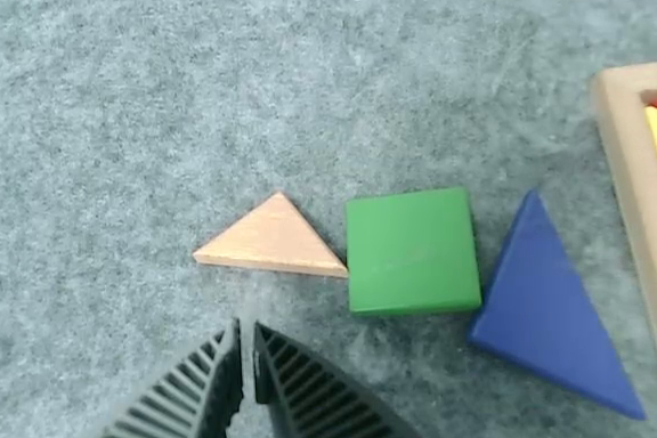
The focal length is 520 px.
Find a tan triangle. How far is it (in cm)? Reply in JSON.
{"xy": [272, 238], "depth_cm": 16.9}
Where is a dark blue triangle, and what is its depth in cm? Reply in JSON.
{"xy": [554, 315], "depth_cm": 14.8}
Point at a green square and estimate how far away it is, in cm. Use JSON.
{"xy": [413, 250], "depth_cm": 15.3}
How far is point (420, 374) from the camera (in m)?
0.160
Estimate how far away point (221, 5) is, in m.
0.201
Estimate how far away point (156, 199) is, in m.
0.188
